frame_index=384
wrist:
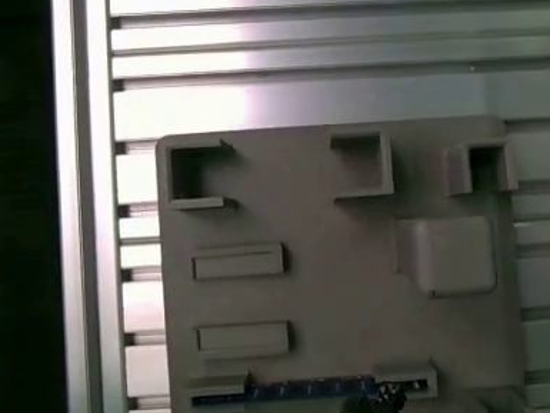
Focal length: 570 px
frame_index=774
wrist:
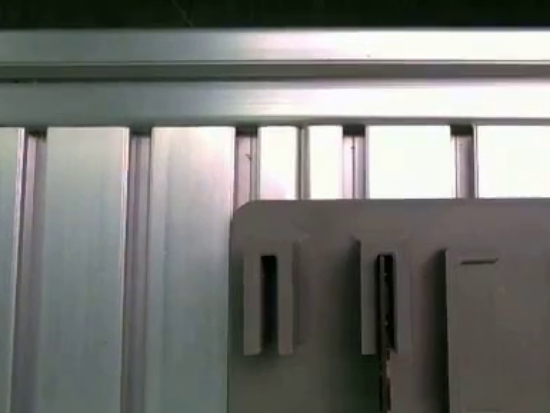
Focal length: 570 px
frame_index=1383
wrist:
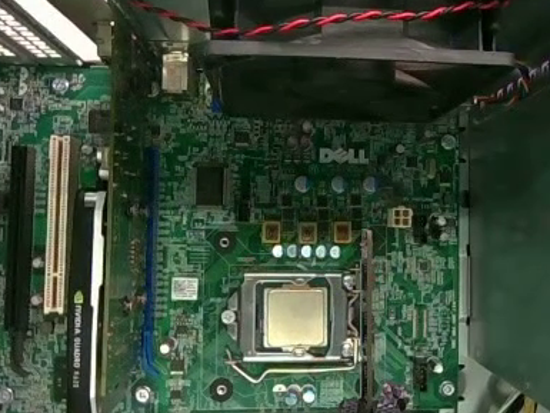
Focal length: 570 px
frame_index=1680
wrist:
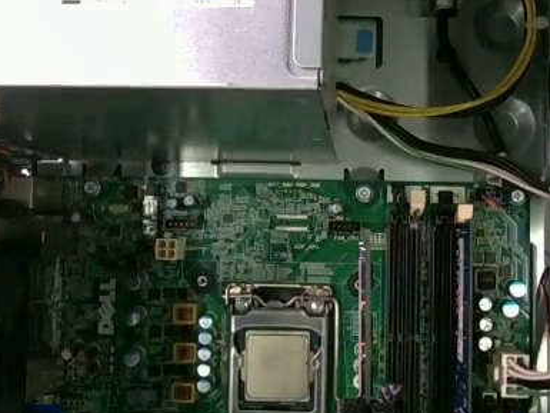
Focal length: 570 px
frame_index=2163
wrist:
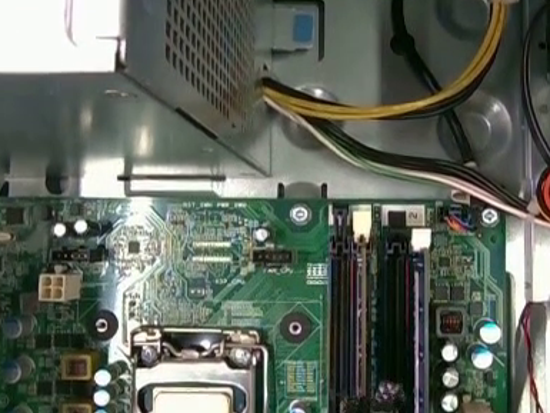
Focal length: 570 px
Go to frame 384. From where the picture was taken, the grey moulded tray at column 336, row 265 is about 14 inches away.
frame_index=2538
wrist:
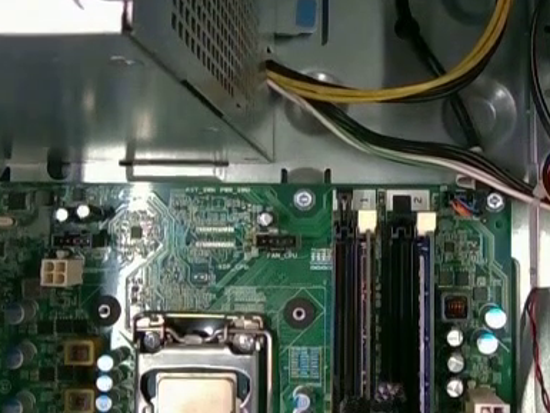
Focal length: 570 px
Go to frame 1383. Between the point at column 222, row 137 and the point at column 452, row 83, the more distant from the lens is the point at column 222, row 137.
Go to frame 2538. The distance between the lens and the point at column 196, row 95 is 5 inches.
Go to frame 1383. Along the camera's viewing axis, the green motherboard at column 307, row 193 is 12 inches out.
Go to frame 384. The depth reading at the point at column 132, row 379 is 14 inches.
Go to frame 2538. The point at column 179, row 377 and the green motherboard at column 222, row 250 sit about 2 inches from each other.
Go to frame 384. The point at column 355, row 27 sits 14 inches from the camera.
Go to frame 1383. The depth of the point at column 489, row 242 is 11 inches.
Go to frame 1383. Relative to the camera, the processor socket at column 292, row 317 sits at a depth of 11 inches.
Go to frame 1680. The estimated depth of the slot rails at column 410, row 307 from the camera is 10 inches.
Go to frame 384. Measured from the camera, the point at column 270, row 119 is 14 inches away.
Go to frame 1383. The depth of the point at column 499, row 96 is 10 inches.
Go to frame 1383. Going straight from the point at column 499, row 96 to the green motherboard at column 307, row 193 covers 4 inches.
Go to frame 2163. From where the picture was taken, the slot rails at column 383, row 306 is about 8 inches away.
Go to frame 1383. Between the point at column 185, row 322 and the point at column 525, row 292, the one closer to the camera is the point at column 525, row 292.
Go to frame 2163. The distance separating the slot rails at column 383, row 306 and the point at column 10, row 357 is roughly 6 inches.
